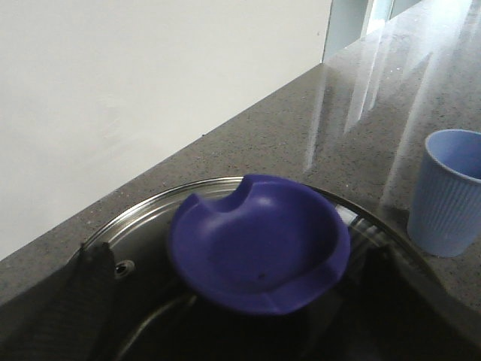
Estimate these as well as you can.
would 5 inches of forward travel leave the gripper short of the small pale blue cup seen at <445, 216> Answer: yes
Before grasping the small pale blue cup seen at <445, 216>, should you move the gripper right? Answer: yes
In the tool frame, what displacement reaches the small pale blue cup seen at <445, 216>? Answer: right by 7.4 inches, down by 3.5 inches, forward by 7.9 inches
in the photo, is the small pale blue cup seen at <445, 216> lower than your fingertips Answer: no
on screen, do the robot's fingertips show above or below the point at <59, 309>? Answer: above
